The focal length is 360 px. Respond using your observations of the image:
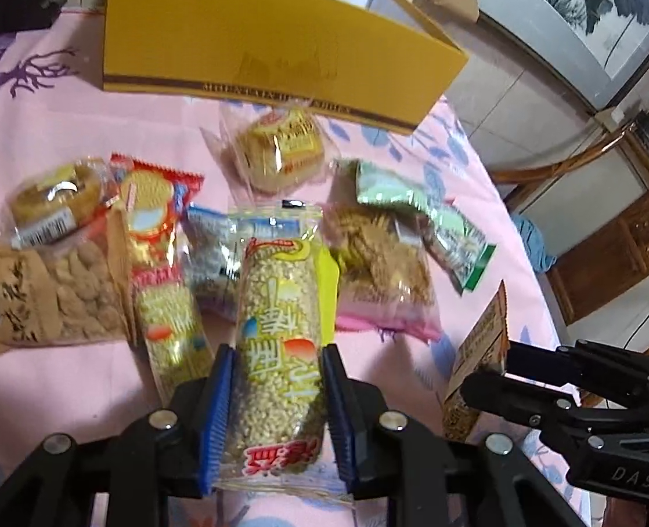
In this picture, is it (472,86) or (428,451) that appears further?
(472,86)

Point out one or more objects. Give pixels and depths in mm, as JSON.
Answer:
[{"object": "cracker bag", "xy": [381, 265], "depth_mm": 217}, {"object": "bun", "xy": [278, 149], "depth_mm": 223}, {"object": "brown nut bag", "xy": [43, 300], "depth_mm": 118}, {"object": "open yellow shoe box", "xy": [264, 45], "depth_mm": 243}]

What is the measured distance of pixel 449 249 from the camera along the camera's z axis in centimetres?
28.0

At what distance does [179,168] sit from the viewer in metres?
0.225

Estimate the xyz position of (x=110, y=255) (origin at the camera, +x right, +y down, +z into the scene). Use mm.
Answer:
(-99, -4, 145)

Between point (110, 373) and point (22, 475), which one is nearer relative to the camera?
point (22, 475)

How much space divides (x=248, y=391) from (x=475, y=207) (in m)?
0.334

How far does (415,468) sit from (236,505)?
0.121 m

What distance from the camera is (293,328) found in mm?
115

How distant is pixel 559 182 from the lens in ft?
3.040

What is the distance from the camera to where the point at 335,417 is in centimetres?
9.2

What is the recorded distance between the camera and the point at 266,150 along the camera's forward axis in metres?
0.223

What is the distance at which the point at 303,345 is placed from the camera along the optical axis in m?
0.112

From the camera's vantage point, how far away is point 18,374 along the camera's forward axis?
12.0 cm

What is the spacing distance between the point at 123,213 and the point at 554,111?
37.46 inches

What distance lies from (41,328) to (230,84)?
241 mm

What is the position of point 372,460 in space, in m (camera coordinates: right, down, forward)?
(0.012, 0.044, 0.072)

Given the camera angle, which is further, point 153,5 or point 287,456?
point 153,5
